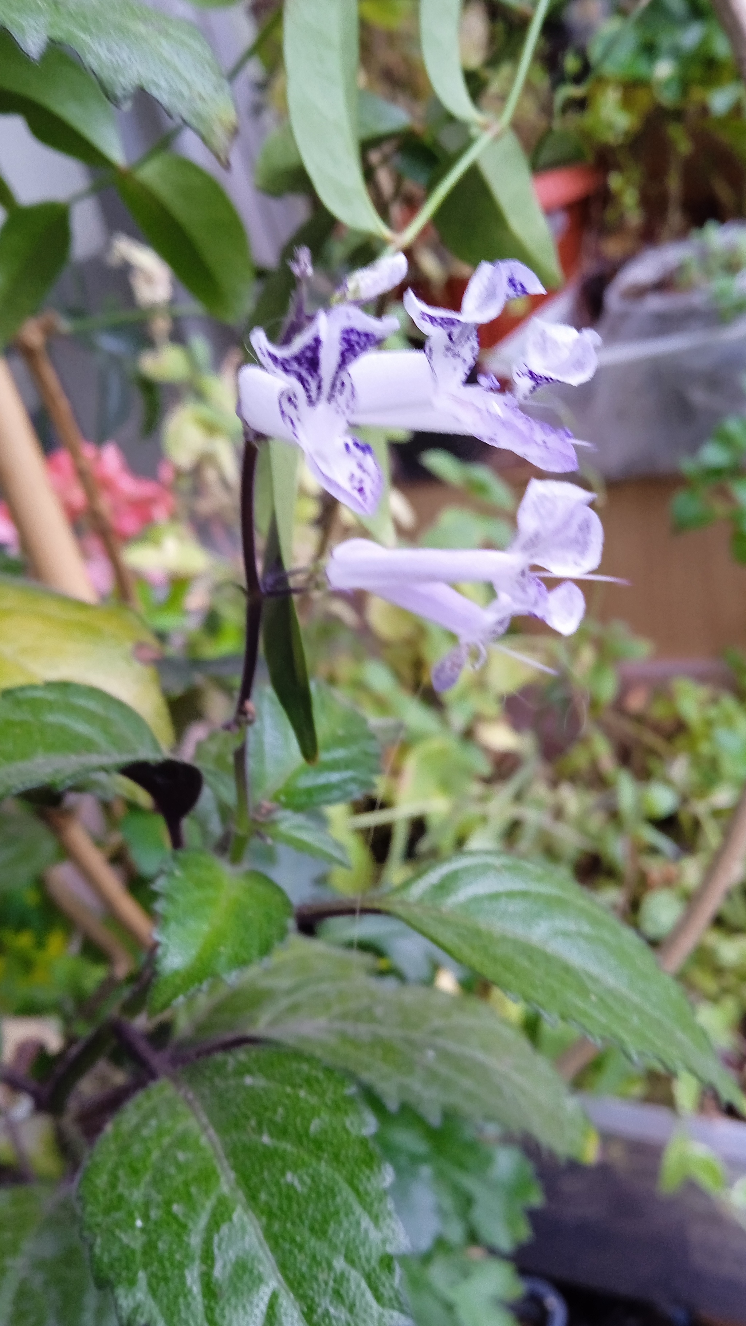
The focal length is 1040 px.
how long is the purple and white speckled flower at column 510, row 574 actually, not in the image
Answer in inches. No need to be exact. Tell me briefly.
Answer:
The length of the purple and white speckled flower at column 510, row 574 is about 1in.
